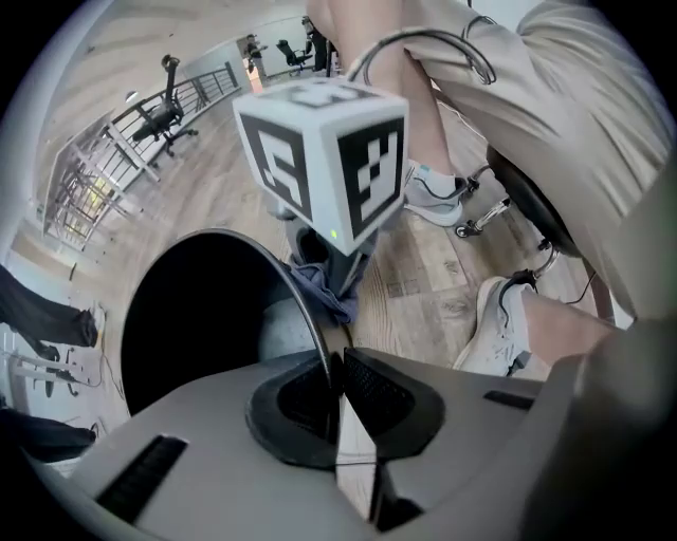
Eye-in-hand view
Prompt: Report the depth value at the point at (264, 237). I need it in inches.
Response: 15.9 in

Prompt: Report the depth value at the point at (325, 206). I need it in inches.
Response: 2.7 in

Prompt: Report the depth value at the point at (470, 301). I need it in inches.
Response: 11.5 in

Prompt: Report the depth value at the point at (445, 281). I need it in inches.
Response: 12.4 in

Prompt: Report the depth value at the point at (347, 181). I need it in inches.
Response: 2.3 in

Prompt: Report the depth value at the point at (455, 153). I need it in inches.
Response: 19.4 in

